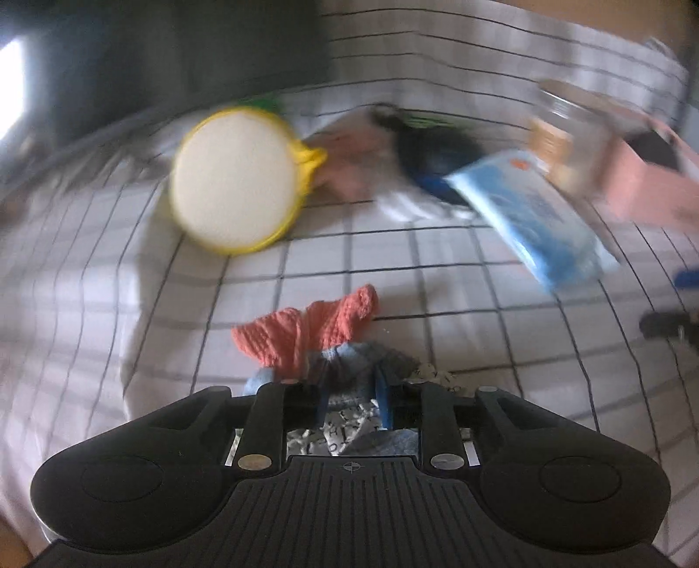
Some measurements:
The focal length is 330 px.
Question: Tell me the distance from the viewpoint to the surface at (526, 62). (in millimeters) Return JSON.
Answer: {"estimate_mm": 292}

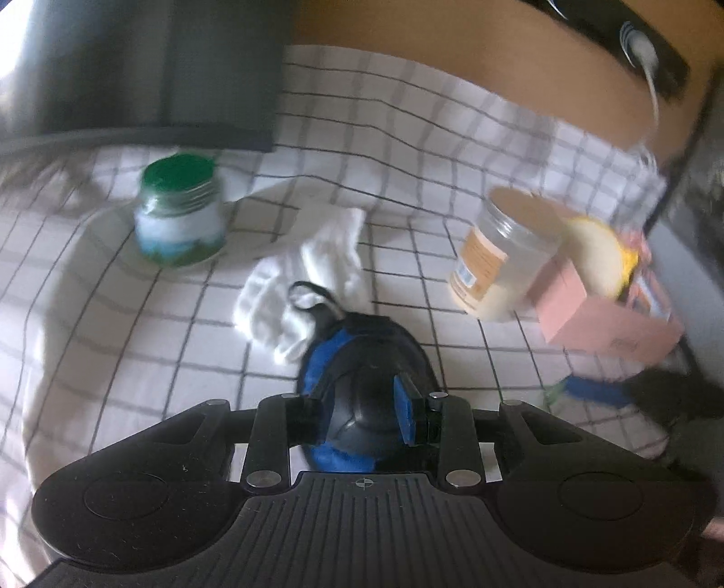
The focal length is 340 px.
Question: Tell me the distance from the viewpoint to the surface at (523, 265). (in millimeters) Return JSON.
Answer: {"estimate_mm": 241}

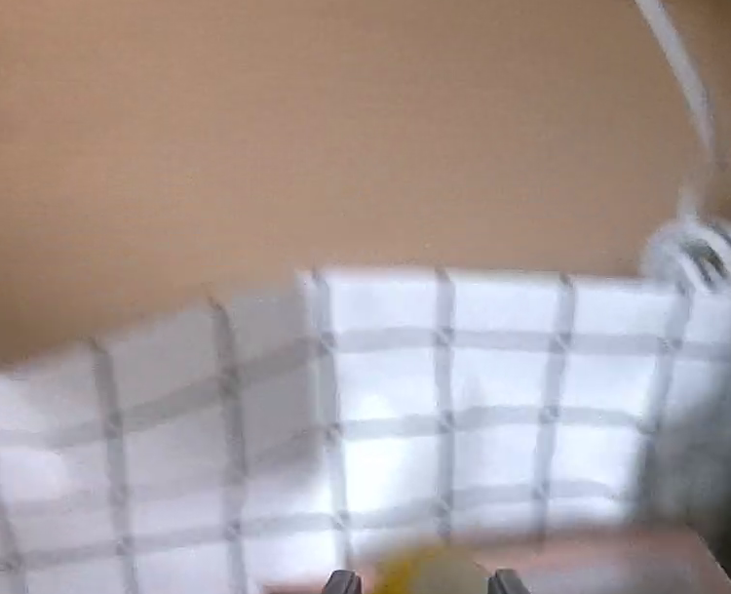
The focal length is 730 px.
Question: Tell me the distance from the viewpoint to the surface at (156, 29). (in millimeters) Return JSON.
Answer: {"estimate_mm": 213}

